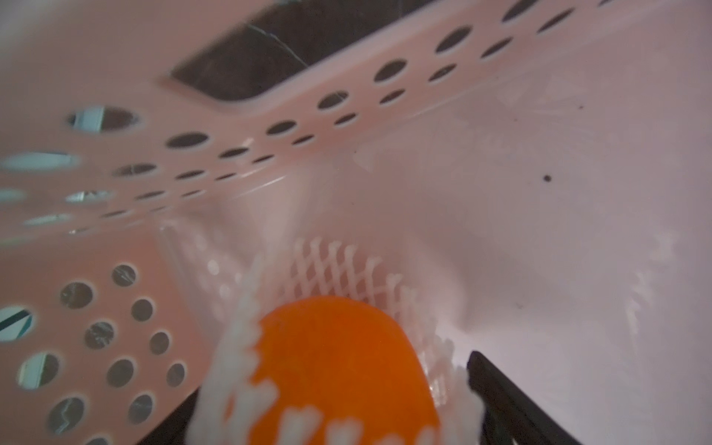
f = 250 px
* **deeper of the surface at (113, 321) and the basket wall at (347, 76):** the surface at (113, 321)
